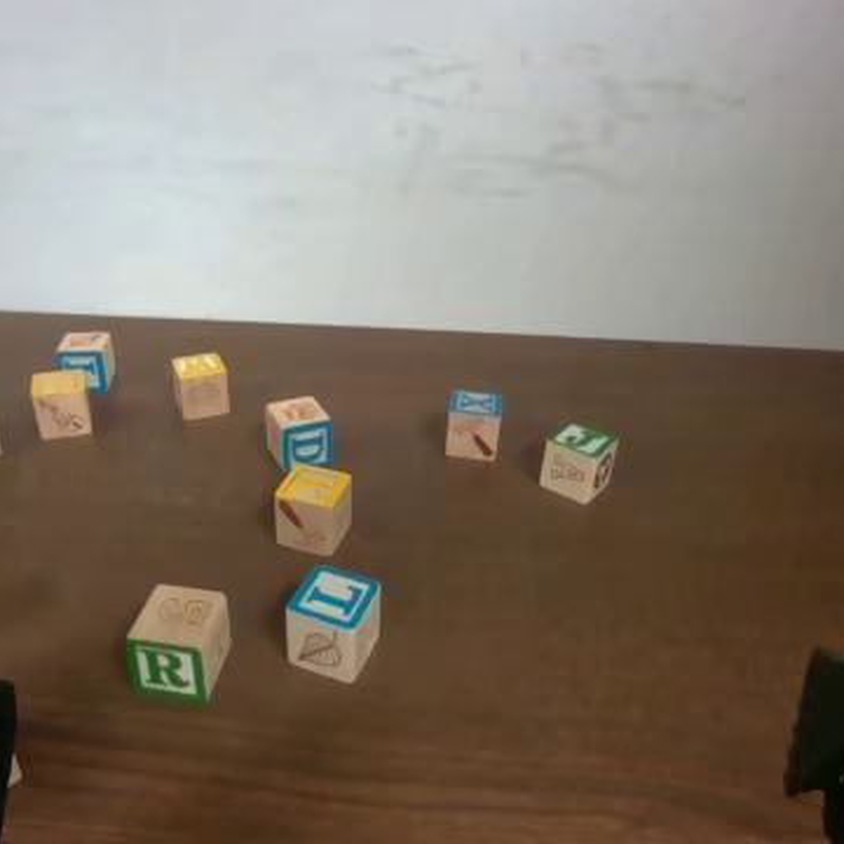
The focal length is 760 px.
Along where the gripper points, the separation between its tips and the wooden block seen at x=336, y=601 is 0.18 metres.
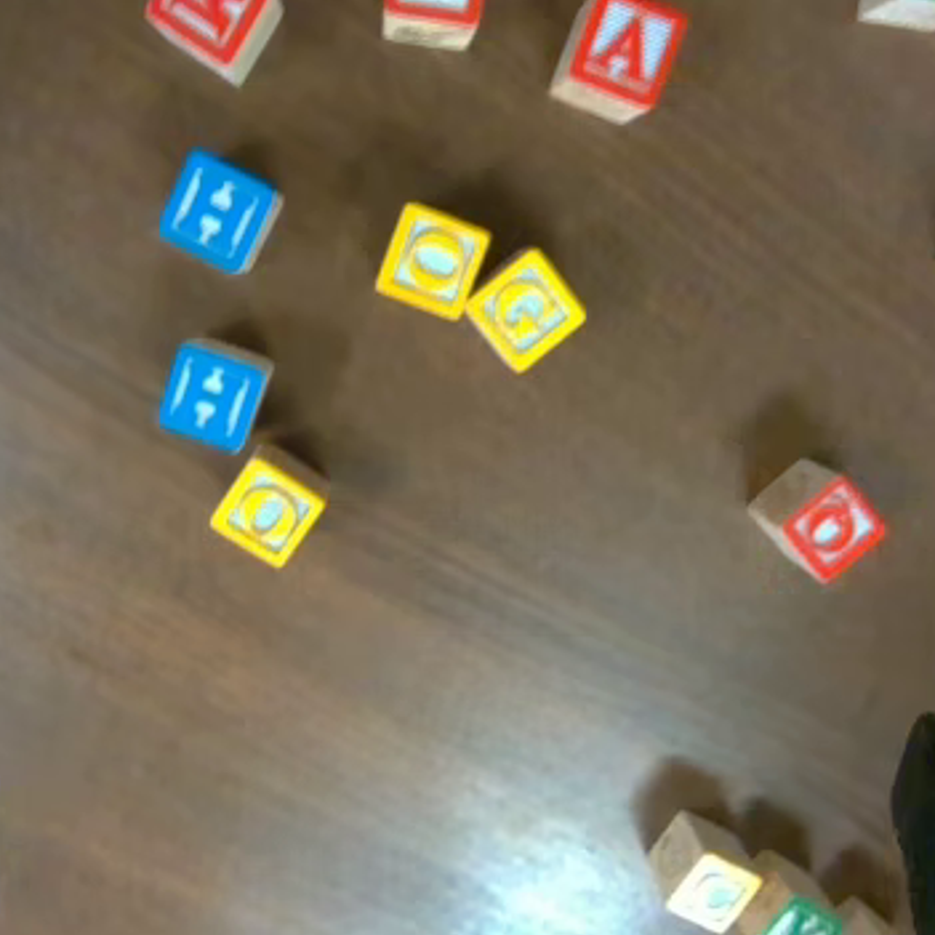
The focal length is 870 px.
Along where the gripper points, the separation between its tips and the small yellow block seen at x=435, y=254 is 0.22 metres.
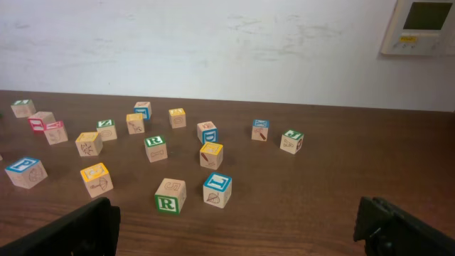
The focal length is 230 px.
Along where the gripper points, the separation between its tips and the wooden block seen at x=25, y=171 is 0.19 metres.
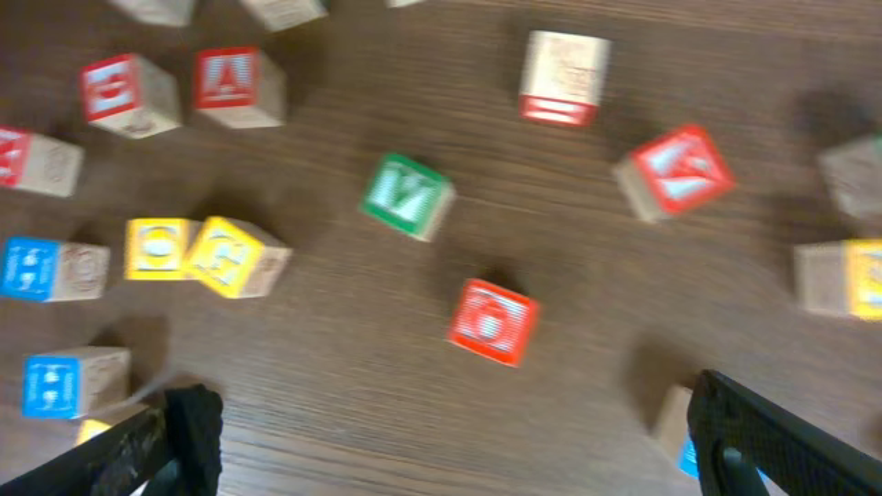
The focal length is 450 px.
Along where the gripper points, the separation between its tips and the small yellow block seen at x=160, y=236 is 0.13 metres.
